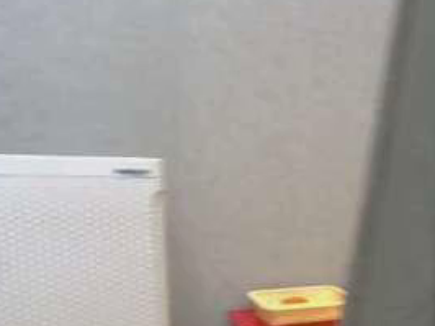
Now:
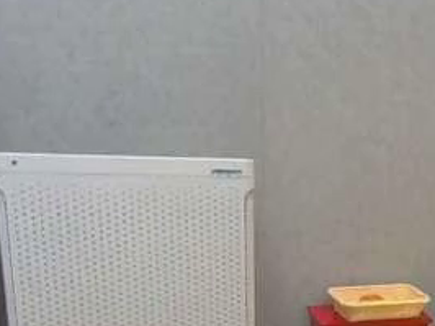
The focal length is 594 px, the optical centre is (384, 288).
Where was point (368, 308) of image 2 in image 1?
[291, 312]
